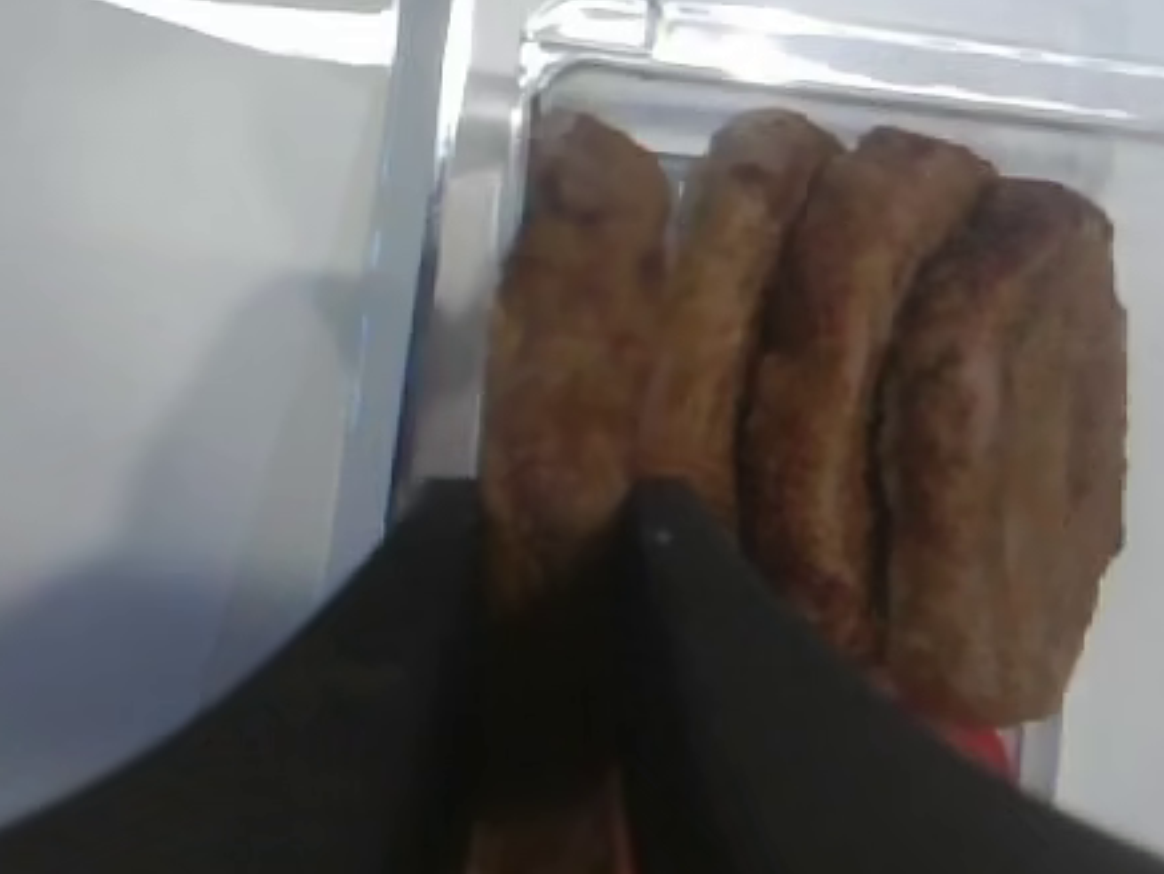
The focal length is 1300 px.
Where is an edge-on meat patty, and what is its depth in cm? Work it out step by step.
Location: (1005, 393)
Edges: (1002, 182), (1002, 726)
Apparent size = 726 - 182 = 544 px
Real size ≈ 8.8 cm
Distance from the camera = focal length * real size / apparent size = 1300 * 8.8 / 544 = 21.0 cm
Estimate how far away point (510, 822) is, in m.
0.115
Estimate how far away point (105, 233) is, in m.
0.224
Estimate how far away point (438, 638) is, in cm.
8.8
